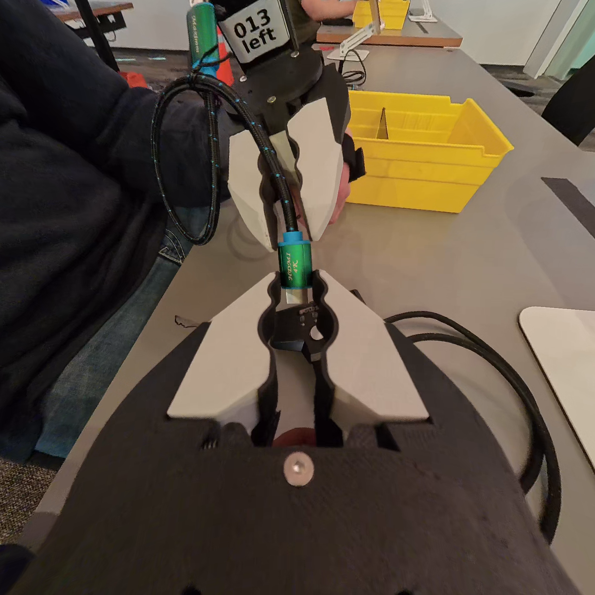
Seen from the camera, which is farther off, the point at column 44, row 305 or the point at column 197, row 195? Answer: The point at column 197, row 195
For this image, determine the depth of the point at column 470, row 75. Spell it out. Answer: Thirty-seven inches
How far into the scene is the point at column 184, row 274, counting from the camera? Spell it out. Answer: Twelve inches
camera to the point at column 303, row 209 distance pls
Spell it out. Answer: Five inches
Q: distance between the point at column 197, row 195 and the point at column 44, row 305? Spell it out. Answer: Eight inches
